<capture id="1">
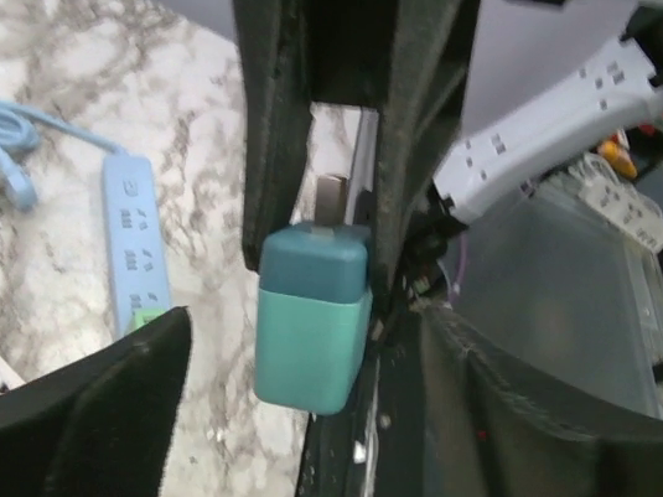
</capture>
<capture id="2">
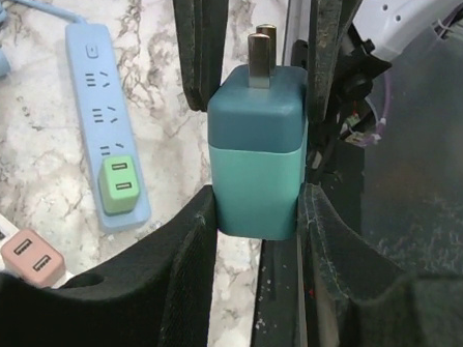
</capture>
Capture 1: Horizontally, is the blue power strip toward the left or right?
Left.
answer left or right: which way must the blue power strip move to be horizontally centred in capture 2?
Right.
